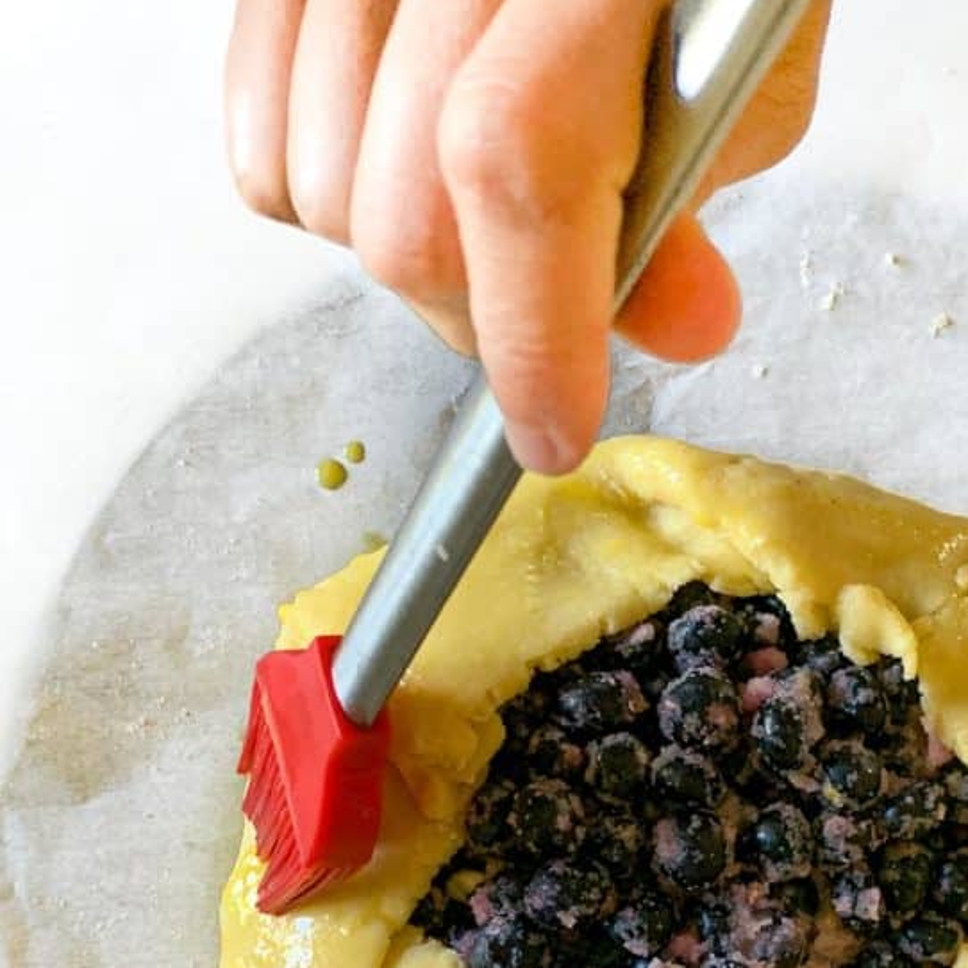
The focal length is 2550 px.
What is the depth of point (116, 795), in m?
0.498
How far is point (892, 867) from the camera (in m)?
0.445
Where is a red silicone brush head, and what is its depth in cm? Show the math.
Pixel: (308, 777)
Endpoints: (308, 647), (311, 892)
Apparent size = √((311 - 308)² + (892 - 647)²) = 245 px
Real size ≈ 4.2 cm
Depth = focal length × real size / apparent size = 2550 × 4.2 / 245 = 43.7 cm
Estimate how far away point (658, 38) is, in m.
0.339
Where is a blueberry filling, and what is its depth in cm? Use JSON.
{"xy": [709, 881], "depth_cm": 44.0}
